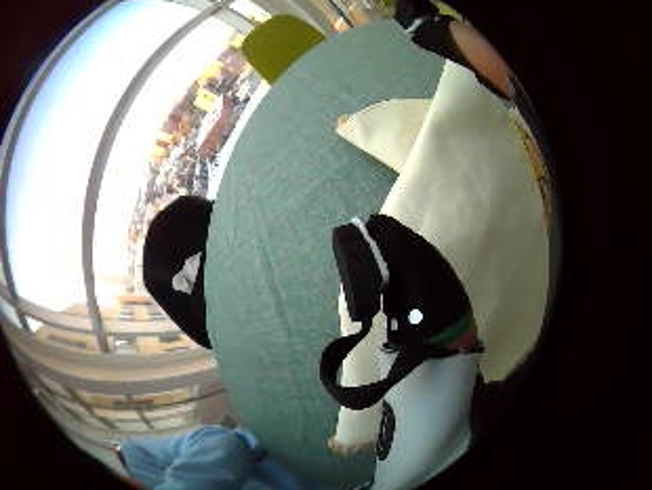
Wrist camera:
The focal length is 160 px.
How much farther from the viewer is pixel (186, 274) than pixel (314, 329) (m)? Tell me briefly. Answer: Approximately 0.273 m.
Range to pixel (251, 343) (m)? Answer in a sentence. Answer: Its depth is about 0.189 m.
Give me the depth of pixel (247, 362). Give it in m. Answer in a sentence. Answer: I'd estimate 0.189 m.
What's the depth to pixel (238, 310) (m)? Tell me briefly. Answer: About 0.208 m.
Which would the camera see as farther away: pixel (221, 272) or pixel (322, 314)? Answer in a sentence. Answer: It would be pixel (221, 272).
